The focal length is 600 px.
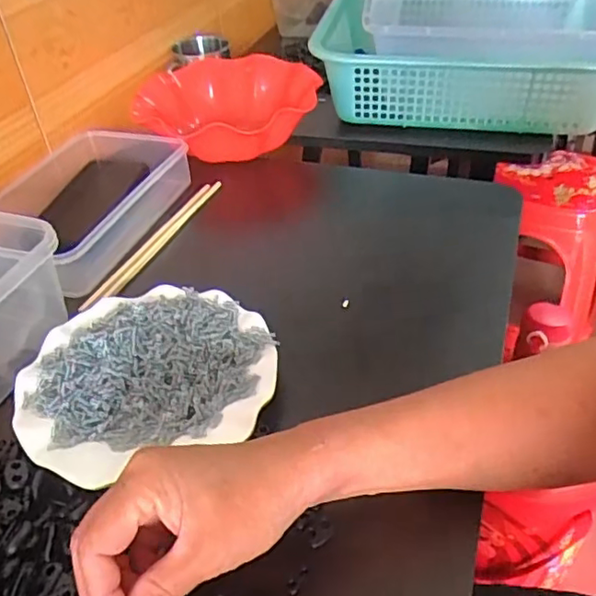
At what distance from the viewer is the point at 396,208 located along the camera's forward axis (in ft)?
2.260

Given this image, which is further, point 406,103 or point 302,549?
point 406,103

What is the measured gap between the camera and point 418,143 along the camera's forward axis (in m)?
0.743

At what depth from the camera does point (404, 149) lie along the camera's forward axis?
2.467 ft

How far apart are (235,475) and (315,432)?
0.165 ft

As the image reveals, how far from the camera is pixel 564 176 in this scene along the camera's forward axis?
1.271m

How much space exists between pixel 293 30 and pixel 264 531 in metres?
1.175

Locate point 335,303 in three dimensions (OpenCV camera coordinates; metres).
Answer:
(0.032, 0.004, 0.521)

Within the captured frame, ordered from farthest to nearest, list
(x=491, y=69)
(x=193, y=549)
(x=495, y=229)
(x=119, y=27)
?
(x=119, y=27) → (x=491, y=69) → (x=495, y=229) → (x=193, y=549)

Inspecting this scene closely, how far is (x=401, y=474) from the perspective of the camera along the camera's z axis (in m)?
0.327

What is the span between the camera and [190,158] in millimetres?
718

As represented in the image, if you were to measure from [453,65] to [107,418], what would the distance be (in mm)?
530

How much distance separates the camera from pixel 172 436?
0.410 m

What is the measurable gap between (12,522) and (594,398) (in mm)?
351

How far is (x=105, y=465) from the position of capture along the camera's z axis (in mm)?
394

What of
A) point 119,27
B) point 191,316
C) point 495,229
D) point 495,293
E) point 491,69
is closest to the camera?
point 191,316

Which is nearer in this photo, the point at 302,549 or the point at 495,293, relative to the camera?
the point at 302,549

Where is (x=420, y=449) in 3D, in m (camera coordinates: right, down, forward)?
(0.067, 0.082, 0.327)

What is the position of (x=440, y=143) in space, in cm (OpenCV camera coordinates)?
(17.5, -19.0, 73.8)

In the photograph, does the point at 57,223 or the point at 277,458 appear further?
the point at 57,223

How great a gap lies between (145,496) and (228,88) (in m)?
0.654

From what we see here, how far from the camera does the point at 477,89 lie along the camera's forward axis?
0.697 meters

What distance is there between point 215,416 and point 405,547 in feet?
0.498
